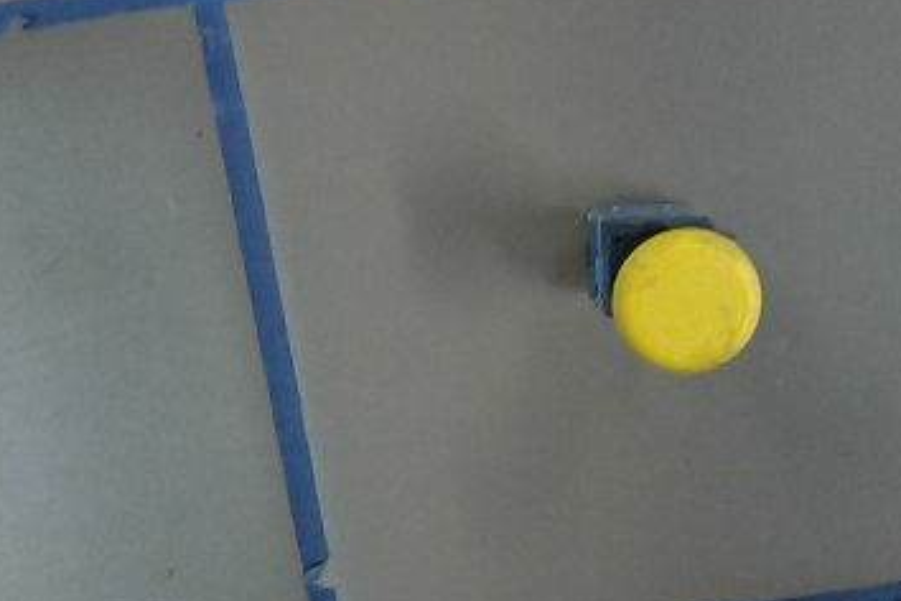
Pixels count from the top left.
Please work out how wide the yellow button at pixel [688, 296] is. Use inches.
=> My estimate is 1.5 in.
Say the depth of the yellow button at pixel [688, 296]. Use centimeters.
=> I'd estimate 30.6 cm.
